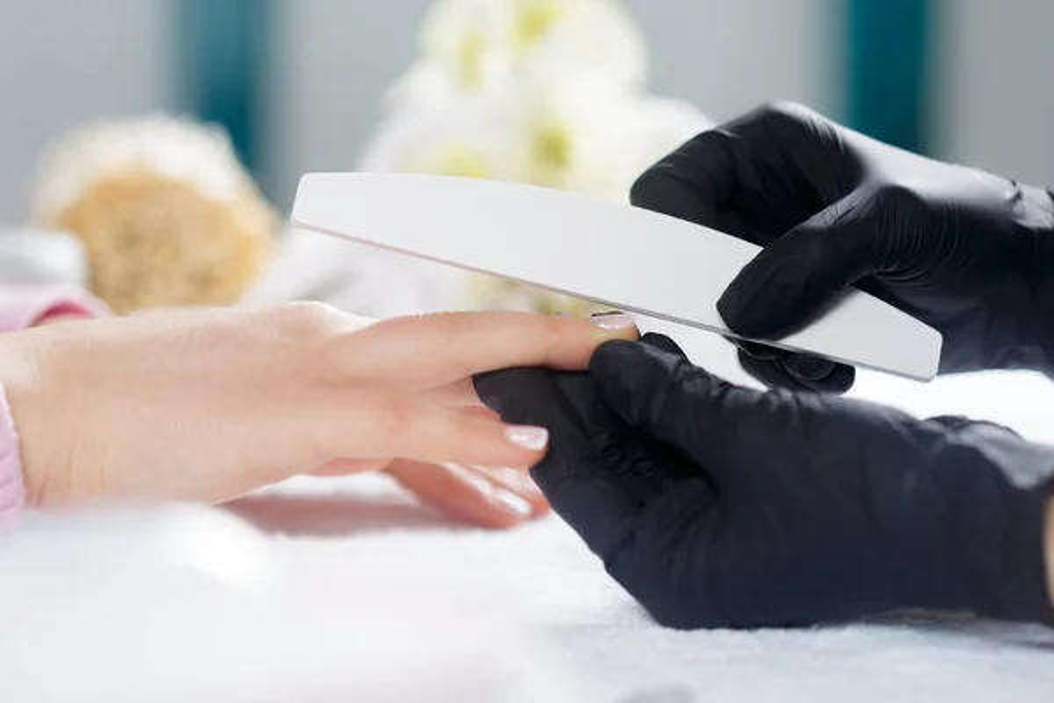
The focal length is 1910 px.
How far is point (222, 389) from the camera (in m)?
0.542
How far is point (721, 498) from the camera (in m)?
0.471
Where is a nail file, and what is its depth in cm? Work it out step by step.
Position in the image: (598, 257)
Opposite edges: (303, 183), (940, 347)
Apparent size = √((940 - 303)² + (347 - 183)²) = 658 px
True size ≈ 17.3 cm
Distance from the camera = focal length × true size / apparent size = 1910 × 17.3 / 658 = 50.2 cm
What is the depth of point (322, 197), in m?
0.511
